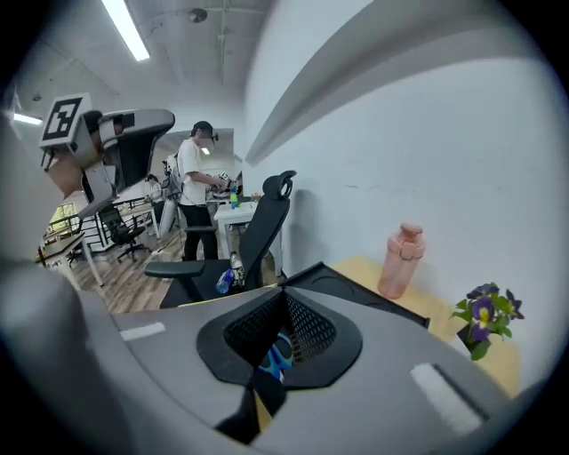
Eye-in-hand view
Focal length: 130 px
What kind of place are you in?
An indoor office or workshop
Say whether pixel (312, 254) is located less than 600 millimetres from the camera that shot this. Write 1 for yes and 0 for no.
0
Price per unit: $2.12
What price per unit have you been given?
The price per unit is $2.12.
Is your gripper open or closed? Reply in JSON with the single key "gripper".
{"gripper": "open"}
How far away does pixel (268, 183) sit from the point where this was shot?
Approximately 853 millimetres.
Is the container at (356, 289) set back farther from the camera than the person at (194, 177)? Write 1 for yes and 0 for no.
0
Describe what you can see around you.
I'm in a bright room with white walls, ceiling lights and a wood-look floor, with a potted purple and yellow flower and a translucent pink bottle-like vessel on a light wooden surface to the right. Beyond my gripper there is a black office chair, and further back someone in a white top and dark cap stands by a table. Another piece of equipment with a black-and-white square marker is at the upper left.
